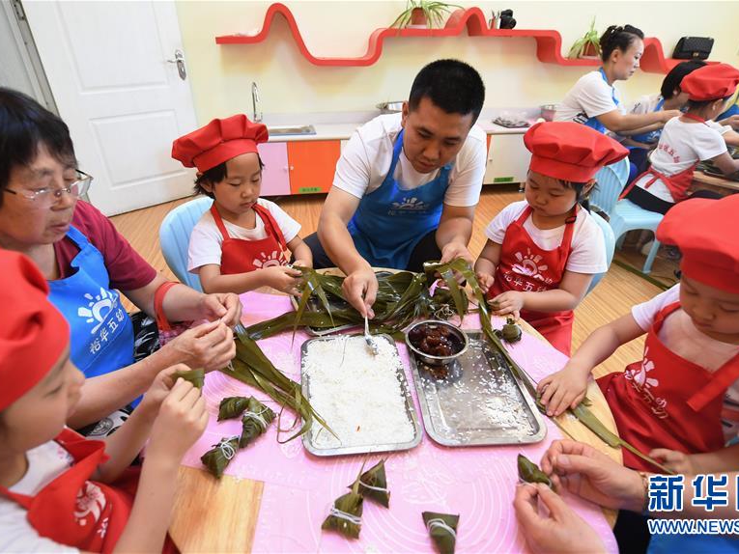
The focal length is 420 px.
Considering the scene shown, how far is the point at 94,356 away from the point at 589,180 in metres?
1.80

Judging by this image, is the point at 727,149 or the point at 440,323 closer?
the point at 440,323

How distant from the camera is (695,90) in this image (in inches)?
114

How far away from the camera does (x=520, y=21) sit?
4671 mm

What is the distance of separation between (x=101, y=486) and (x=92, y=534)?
107mm

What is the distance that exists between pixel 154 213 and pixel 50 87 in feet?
4.43

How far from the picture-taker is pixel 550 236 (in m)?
1.73

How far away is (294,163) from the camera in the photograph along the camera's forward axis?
4.44m

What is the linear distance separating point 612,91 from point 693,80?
2.76 feet

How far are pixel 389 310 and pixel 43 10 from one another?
402cm

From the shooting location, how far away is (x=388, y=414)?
3.48 feet

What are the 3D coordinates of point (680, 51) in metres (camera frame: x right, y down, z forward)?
(3.68, -2.67, 5.01)

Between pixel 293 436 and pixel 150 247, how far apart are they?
3.34 m

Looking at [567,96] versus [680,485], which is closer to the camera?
[680,485]

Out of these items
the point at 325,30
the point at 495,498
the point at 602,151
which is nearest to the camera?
the point at 495,498

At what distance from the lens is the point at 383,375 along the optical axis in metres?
1.18

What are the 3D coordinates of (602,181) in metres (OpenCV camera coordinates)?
(1.87, -0.76, 3.40)

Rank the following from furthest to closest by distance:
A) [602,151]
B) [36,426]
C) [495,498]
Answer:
[602,151] > [495,498] > [36,426]

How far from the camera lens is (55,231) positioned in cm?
108

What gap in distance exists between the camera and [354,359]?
1249 mm

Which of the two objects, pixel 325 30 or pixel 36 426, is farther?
pixel 325 30

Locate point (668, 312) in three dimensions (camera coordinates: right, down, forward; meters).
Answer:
(0.88, 0.10, 1.25)

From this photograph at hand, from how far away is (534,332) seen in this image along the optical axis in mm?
1432
